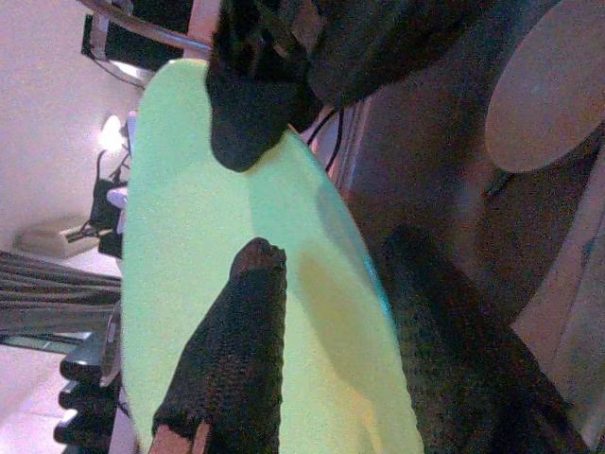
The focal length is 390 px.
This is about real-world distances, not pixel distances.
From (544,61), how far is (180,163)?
1.222 ft

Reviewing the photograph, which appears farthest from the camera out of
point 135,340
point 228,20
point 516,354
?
point 135,340

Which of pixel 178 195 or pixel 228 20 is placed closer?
pixel 228 20

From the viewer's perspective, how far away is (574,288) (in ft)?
0.397

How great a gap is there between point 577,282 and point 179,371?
122 millimetres

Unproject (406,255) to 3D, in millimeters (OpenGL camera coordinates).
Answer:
(23, -5, -87)

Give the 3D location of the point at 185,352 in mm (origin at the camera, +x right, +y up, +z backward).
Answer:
(-21, -21, -68)

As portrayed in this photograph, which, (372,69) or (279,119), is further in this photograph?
(279,119)

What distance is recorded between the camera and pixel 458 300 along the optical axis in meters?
0.071

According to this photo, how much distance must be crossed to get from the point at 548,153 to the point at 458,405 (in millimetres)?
365

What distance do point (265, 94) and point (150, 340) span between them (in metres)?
0.175

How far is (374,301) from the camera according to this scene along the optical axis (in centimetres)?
9.7

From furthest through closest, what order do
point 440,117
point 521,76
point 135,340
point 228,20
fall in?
point 440,117 > point 521,76 > point 135,340 > point 228,20

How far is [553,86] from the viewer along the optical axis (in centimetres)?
36.5

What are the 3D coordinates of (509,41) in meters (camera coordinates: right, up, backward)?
(0.243, 0.229, -0.448)

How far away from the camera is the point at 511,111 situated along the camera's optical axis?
15.63 inches

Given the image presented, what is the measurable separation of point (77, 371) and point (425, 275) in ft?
2.333

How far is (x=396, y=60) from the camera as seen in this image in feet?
0.252

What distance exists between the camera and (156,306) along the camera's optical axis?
224 millimetres

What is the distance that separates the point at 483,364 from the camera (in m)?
0.060

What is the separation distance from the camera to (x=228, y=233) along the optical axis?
0.596 feet

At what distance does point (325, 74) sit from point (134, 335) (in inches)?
8.32
